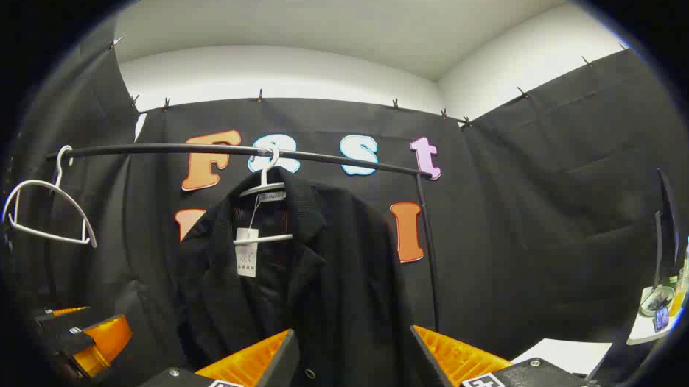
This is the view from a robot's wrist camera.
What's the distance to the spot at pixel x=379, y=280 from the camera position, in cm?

30.7

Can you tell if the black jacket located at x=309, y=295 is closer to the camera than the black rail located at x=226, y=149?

Yes.

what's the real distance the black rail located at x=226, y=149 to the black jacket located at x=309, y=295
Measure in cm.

31.6

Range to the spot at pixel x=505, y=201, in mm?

1139

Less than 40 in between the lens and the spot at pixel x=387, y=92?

No.

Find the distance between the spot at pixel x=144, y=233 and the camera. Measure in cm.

75.0

